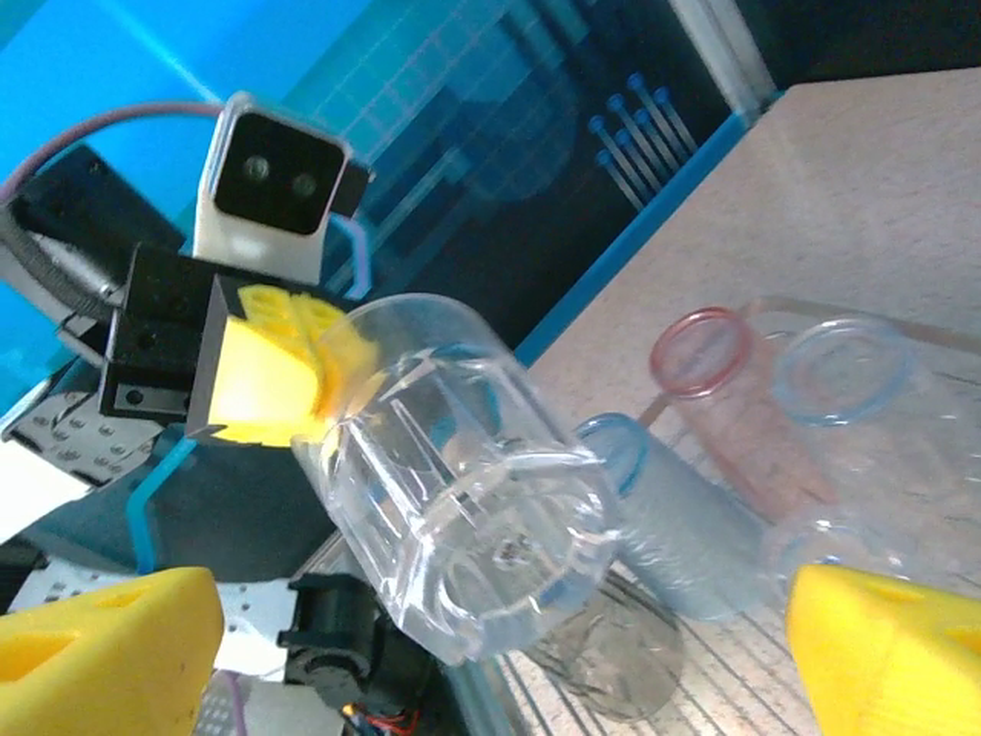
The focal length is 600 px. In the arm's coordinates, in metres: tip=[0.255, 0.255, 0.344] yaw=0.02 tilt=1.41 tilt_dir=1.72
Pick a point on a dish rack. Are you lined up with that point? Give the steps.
Dish rack: at (741, 689)
Where the gripper would land if lowered straight down: below the image
Gap right in the image ≈ -0.071 m
Gap up in the image ≈ 0.121 m
Image right, in the arm's axes = (cos(yaw), sin(yaw)) = (cos(0.02), sin(0.02)) = (1.000, 0.020)
Image up, in the arm's axes = (-sin(yaw), cos(yaw)) = (-0.020, 1.000)
Move = gap right · image right + gap up · image up = -0.071 · (1.000, 0.020) + 0.121 · (-0.020, 1.000) = (-0.073, 0.120) m
Goal = tip + move = (0.255, 0.255) + (-0.073, 0.120) = (0.182, 0.375) m
Length of the move = √((-0.073)² + 0.120²) = 0.140 m
Lined up (within 0.02 m)? 0.140 ≥ 0.02, so no
